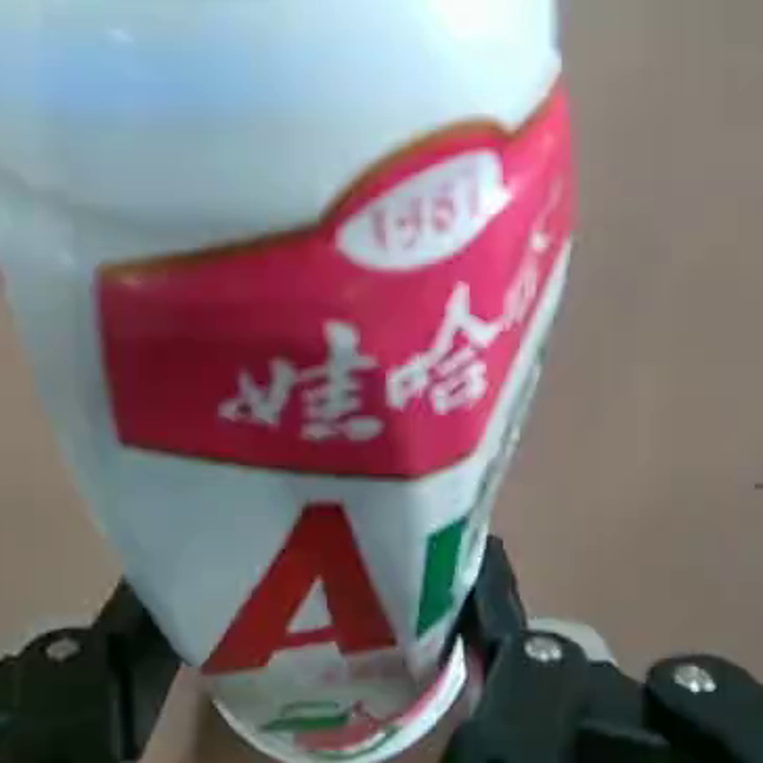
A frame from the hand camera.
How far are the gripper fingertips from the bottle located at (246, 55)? Approximately 12.3 centimeters
